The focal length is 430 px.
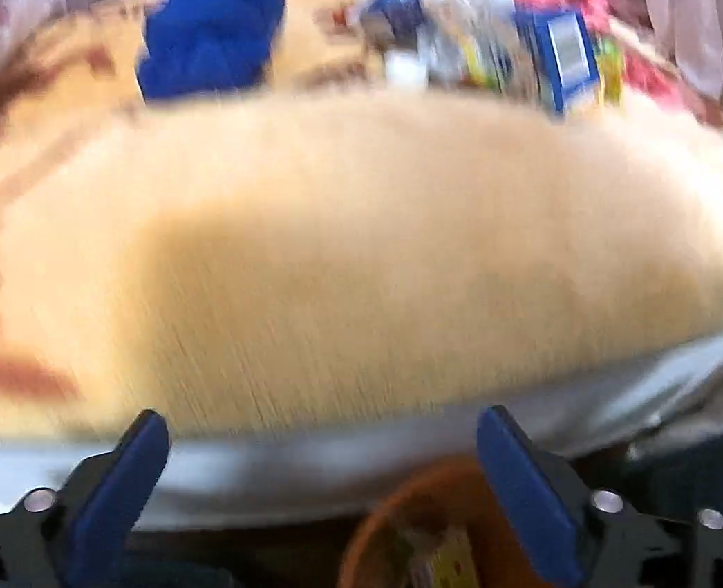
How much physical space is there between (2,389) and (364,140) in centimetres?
18.9

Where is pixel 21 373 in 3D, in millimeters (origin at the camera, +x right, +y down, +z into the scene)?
(-120, 28, 114)

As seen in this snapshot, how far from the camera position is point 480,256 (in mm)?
154

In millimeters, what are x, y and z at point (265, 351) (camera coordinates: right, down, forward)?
(-31, 19, 136)

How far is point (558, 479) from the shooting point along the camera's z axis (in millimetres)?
77

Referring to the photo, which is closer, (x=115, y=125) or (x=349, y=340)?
(x=349, y=340)

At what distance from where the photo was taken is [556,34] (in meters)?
0.213

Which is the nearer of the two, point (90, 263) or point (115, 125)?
point (90, 263)

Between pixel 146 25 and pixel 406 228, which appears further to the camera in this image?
pixel 146 25

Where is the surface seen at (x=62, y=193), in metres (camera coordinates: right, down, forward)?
(-0.133, -0.046, 0.152)

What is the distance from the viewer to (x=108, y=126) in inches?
7.87

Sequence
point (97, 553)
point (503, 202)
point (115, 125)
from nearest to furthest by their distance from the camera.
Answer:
point (97, 553) < point (503, 202) < point (115, 125)

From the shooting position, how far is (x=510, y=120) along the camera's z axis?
224 millimetres

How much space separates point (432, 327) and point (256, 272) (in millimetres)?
63

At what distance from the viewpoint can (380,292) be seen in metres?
0.145

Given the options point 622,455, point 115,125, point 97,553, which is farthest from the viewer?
point 622,455

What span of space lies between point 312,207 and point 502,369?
9.5cm

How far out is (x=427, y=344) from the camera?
0.146m

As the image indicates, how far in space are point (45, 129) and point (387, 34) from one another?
267 millimetres

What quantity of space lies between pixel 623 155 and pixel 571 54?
7.7 cm

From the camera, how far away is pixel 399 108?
0.739 feet

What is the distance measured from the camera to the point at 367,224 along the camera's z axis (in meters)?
0.155

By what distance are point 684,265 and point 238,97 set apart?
0.264 meters
